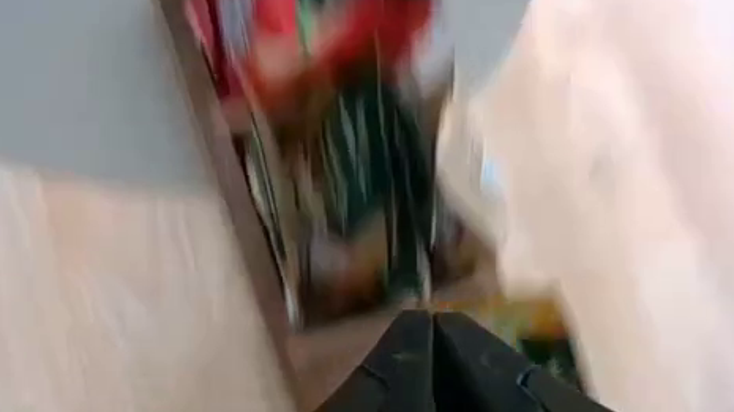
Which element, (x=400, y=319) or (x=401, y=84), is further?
(x=401, y=84)

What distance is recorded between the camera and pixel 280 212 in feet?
0.482

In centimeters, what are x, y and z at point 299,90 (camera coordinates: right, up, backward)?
(-1.9, 3.2, -14.4)

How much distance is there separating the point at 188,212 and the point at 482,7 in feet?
0.570

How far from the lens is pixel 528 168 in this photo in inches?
9.38

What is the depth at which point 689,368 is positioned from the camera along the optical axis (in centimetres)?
22.6

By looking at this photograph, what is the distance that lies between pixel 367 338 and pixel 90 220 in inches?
4.70

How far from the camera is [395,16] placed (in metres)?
0.138

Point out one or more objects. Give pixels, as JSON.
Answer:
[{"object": "tray", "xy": [267, 248]}]

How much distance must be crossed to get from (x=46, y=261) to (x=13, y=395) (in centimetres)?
4.6

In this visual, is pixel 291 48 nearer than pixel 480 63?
Yes

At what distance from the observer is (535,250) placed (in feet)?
0.745

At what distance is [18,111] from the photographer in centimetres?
19.7

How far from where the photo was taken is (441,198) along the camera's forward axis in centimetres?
13.6

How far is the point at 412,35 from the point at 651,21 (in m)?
0.212

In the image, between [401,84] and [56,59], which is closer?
[401,84]

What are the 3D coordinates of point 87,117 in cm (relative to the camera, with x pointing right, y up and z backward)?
(-10.8, 3.4, -20.1)

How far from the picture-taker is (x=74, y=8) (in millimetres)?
213
